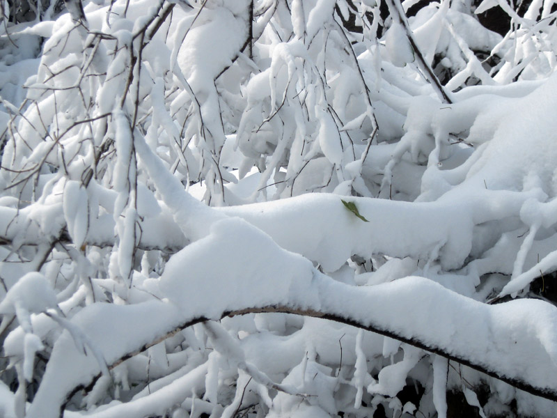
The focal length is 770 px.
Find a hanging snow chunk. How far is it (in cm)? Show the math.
Pixel: (329, 138)
Opposite edges: (319, 107), (337, 165)
Apparent size = √((337 - 319)² + (165 - 107)²) = 61 px
Physical size ≈ 13.0 cm
Distance from the camera = focal length × physical size / apparent size = 770 × 13.0 / 61 = 164.1 cm
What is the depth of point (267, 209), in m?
1.52
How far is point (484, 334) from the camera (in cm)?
148.8
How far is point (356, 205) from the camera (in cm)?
159.8
